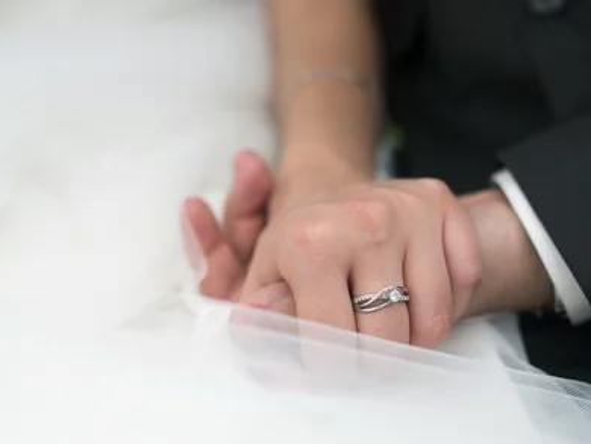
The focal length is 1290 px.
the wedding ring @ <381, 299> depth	44.6 cm
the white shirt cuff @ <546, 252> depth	48.8 cm
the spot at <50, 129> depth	50.2 cm
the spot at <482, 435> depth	42.8 cm
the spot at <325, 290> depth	44.2 cm
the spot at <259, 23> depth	60.5 cm
